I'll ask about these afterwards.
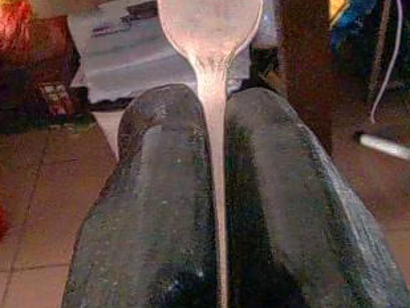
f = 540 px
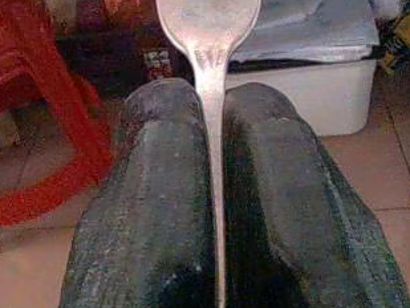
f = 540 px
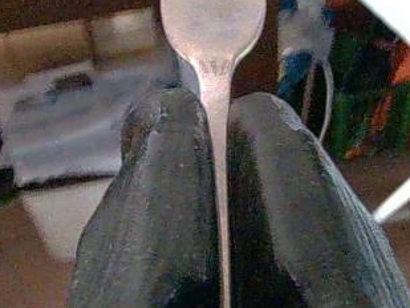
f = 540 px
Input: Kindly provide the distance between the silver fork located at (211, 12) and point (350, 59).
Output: around 0.978 metres
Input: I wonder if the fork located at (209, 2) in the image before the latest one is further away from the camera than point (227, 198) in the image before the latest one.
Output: yes
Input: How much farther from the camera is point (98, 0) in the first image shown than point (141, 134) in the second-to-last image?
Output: 1.037 metres
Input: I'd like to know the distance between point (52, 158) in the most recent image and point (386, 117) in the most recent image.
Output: around 0.668 metres
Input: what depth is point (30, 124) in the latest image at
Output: around 1.013 metres
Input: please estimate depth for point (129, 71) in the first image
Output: around 1.015 metres
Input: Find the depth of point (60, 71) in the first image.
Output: around 1.273 metres
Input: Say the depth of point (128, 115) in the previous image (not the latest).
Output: around 0.094 metres
